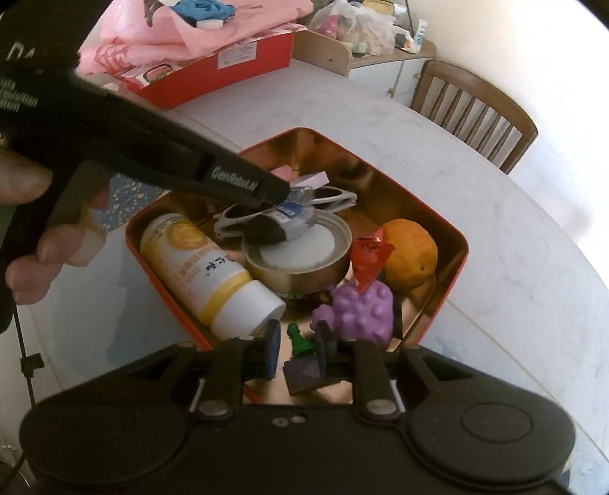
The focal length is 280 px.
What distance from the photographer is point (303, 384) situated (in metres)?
0.17

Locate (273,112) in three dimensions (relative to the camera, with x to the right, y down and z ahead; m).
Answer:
(-0.036, -0.214, 0.369)

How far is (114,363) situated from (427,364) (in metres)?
0.21

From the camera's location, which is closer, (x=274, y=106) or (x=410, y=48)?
(x=274, y=106)

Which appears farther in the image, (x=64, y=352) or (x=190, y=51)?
(x=190, y=51)

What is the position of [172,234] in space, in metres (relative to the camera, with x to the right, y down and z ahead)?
(-0.083, -0.017, 0.173)

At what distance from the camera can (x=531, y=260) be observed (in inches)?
10.94

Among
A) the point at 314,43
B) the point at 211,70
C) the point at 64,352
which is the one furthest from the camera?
the point at 314,43

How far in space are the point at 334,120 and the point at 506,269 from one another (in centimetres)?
30.4

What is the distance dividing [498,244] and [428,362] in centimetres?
29.2

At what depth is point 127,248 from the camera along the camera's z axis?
0.742 ft

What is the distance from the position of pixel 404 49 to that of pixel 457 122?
35.5 centimetres

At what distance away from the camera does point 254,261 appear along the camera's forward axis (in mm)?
186

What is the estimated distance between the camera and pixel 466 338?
0.709ft

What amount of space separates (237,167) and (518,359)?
0.30 meters

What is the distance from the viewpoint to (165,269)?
16.6 cm

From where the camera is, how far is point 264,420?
5.3cm

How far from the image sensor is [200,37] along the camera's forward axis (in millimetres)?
221

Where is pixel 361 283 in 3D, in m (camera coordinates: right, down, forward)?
(0.038, 0.014, 0.167)

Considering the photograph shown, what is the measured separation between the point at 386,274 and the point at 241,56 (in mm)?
430

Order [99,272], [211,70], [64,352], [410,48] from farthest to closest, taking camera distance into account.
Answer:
[410,48] → [211,70] → [99,272] → [64,352]

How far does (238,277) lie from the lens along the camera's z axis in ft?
0.54

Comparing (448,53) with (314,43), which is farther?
(448,53)
